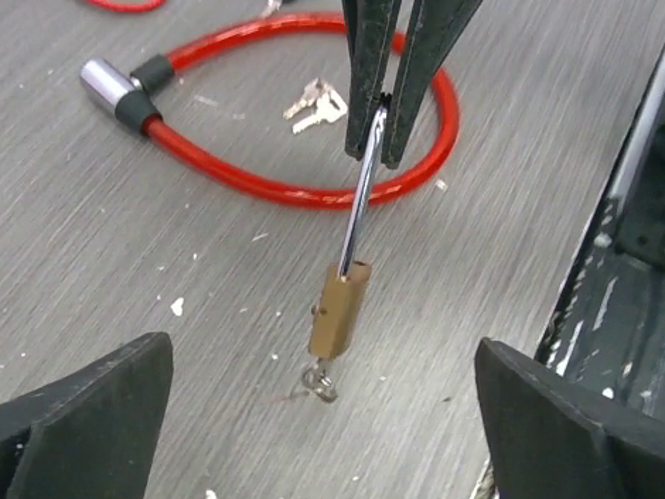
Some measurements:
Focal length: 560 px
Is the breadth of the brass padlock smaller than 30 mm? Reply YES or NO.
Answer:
YES.
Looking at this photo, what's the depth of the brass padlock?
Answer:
Estimated at 165 mm.
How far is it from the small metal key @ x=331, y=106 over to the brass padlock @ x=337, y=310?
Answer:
~256 mm
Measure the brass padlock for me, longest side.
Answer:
It measures roughly 29 mm.
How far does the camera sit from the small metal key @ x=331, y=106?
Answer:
Roughly 384 mm.
